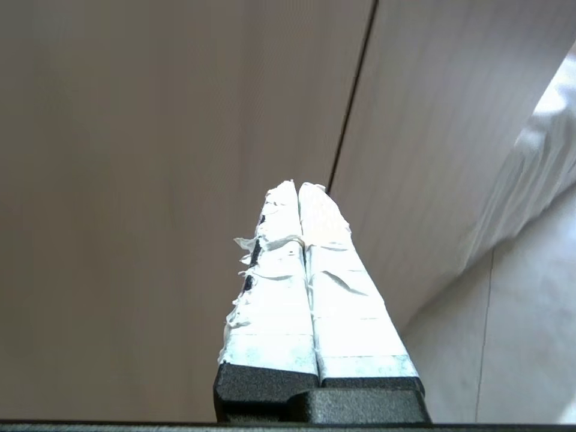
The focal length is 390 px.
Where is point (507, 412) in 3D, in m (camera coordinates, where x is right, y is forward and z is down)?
(0.484, 0.878, 0.434)

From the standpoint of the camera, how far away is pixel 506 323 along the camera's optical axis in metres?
1.077

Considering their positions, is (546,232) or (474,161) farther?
(546,232)

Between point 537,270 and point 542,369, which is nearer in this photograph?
point 542,369

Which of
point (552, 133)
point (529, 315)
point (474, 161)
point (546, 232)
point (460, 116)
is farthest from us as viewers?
point (546, 232)

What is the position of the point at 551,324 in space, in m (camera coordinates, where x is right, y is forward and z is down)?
(0.720, 1.100, 0.297)

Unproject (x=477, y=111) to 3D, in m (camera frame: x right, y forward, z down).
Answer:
(0.200, 0.425, -0.110)

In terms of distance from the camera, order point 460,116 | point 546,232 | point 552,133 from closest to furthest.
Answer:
point 460,116 → point 552,133 → point 546,232

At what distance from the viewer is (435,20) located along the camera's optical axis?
0.949ft

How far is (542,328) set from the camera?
1.082 meters

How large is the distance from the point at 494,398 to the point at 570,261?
2.269ft

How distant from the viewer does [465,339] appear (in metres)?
1.016

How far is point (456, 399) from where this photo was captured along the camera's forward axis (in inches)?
34.82

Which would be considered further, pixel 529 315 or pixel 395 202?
pixel 529 315

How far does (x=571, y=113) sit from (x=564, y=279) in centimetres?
55.8

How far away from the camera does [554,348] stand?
3.395 ft

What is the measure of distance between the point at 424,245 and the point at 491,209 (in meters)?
0.319

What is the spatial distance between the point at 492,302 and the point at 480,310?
58 mm

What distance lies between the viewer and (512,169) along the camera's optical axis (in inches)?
31.04

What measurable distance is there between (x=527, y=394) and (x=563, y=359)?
177 mm

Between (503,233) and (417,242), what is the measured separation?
0.579 meters

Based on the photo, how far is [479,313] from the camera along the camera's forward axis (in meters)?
1.088

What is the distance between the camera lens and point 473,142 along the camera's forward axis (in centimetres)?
47.5
